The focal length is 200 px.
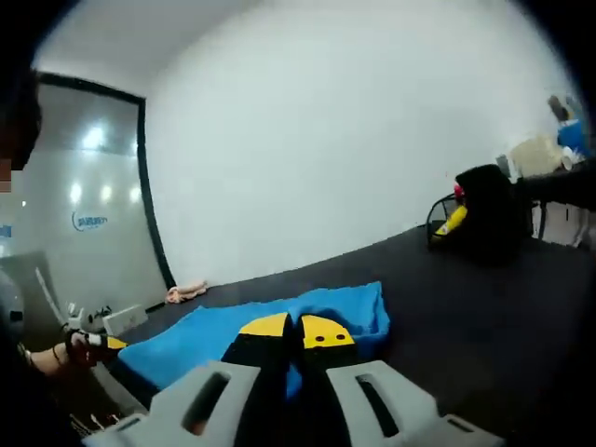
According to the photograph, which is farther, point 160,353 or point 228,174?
point 228,174

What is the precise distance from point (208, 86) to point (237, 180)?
2.100 feet

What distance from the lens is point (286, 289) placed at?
523mm

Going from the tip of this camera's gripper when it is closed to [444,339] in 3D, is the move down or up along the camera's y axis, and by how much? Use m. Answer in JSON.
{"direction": "down", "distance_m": 0.057}

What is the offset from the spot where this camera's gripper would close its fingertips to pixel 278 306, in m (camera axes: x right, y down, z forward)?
(-0.048, 0.116, 0.250)

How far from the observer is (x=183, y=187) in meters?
0.918

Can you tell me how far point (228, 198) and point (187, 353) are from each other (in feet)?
2.271

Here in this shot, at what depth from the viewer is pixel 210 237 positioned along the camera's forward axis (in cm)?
88.8

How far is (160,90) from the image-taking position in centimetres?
97.0

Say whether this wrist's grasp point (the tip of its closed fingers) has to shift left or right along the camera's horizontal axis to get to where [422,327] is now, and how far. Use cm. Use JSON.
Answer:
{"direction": "right", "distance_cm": 12.7}

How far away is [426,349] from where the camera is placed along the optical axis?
0.126 meters

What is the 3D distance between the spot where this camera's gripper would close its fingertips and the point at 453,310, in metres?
0.177

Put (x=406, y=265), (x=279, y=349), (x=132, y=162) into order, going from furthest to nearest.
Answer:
(x=132, y=162) > (x=406, y=265) > (x=279, y=349)

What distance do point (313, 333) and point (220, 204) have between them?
2.824ft

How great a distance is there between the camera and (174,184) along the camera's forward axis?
94.2 centimetres

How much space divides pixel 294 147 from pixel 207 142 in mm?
468

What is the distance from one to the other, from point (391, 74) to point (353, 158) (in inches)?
17.52

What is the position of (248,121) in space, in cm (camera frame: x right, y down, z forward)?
(-21.7, -45.4, 77.4)

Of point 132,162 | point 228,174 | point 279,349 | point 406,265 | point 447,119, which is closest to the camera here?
point 279,349

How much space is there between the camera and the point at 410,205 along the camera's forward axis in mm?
620

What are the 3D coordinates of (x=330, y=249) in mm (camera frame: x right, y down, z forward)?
(124, 97, 724)

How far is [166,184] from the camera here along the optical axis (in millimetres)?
967

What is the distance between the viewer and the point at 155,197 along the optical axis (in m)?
1.010

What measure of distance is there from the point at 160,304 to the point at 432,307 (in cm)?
128.3

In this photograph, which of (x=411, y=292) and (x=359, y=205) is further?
(x=359, y=205)

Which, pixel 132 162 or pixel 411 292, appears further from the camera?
pixel 132 162

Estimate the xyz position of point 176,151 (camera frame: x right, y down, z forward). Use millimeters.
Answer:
(-693, -414, 924)
